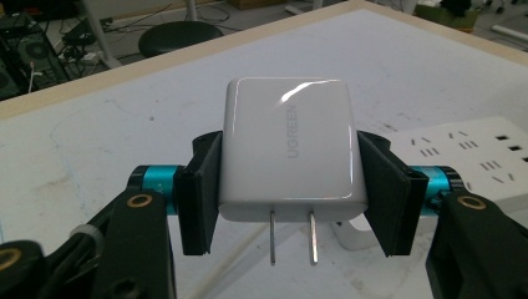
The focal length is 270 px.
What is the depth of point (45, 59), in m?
1.241
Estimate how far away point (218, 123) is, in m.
0.300
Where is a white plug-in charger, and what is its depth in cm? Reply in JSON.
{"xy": [292, 181], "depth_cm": 8.9}
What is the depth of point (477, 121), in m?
0.271
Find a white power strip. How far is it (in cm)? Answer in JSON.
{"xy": [481, 146], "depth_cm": 24.6}
